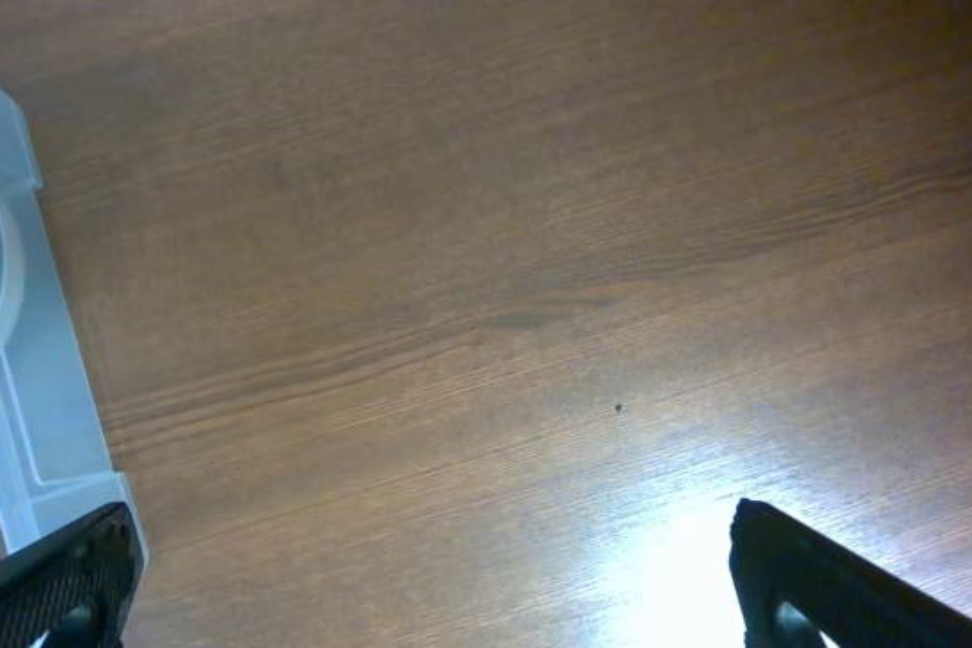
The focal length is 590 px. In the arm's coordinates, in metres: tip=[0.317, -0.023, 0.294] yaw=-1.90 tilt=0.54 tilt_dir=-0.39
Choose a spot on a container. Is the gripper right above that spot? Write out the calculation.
Container: at (24, 447)
Spot straight below the gripper: (408, 423)
Error right in the picture: about -0.182 m
Error up in the picture: about -0.005 m
Picture right, in the arm's axes = (cos(yaw), sin(yaw)) = (cos(-1.90), sin(-1.90)) = (-0.323, -0.946)
Picture up, in the arm's axes = (-sin(yaw), cos(yaw)) = (0.946, -0.323)
Move = error right * picture right + error up * picture up = -0.182 * (-0.323, -0.946) + (-0.005) * (0.946, -0.323) = (0.054, 0.174) m
Goal = tip + move = (0.317, -0.023) + (0.054, 0.174) = (0.371, 0.151) m
Distance to move = sqrt(0.054^2 + 0.174^2) = 0.182 m
Lined up (within 0.02 m)? 0.182 >= 0.02, so no
